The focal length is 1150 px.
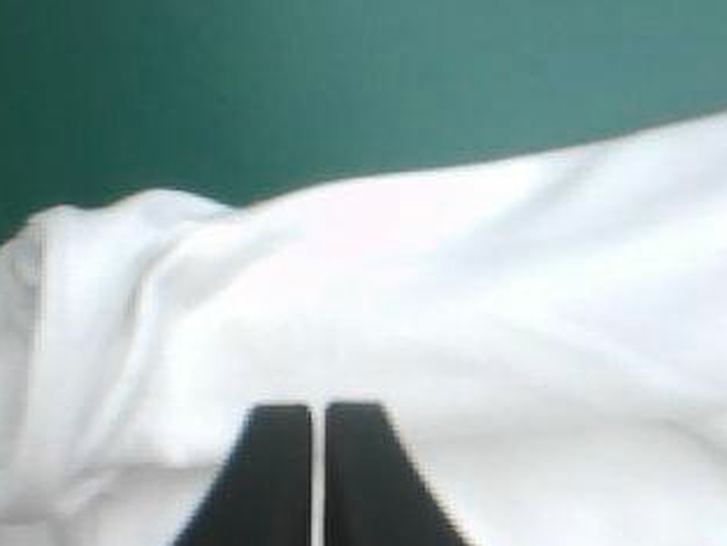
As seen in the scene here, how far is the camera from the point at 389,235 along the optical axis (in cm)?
23.6

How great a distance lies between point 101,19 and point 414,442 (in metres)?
0.11

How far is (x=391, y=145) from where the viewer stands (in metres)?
0.23

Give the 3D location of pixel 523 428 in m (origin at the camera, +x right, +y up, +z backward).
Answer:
(0.032, -0.031, -0.237)

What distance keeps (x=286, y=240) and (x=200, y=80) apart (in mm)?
38

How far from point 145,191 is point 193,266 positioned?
0.062 ft

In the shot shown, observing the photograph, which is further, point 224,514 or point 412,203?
point 412,203

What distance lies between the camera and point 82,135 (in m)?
0.24

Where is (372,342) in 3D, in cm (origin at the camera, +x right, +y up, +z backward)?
(0.2, -1.4, -23.5)

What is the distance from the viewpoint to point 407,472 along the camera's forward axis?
10.2 centimetres

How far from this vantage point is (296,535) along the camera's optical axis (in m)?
0.09

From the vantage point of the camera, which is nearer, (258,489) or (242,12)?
(258,489)

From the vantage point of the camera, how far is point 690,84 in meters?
0.23

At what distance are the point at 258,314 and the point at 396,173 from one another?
4.1cm

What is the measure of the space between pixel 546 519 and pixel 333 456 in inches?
5.70

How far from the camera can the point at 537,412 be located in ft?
0.78

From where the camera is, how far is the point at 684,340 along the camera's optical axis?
0.24 m

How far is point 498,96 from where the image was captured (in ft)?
0.77

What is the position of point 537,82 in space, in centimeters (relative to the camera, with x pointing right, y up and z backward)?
(3.6, 3.9, -23.4)

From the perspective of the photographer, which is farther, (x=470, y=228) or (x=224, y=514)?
(x=470, y=228)
